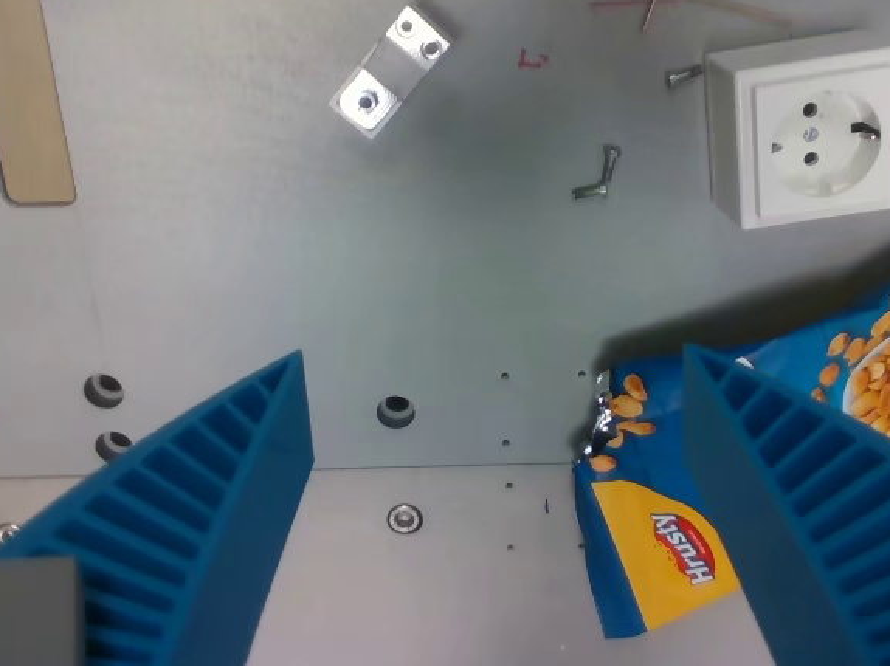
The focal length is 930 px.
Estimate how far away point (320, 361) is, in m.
0.43
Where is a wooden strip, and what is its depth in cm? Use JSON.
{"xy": [25, 72], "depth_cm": 38.0}
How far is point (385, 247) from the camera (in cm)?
40.7
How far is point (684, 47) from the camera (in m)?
0.38
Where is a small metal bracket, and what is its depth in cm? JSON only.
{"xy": [389, 72], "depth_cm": 35.7}
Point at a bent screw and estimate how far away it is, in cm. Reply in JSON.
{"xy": [610, 166], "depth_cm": 39.2}
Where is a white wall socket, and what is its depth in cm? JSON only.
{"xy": [808, 133], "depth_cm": 36.1}
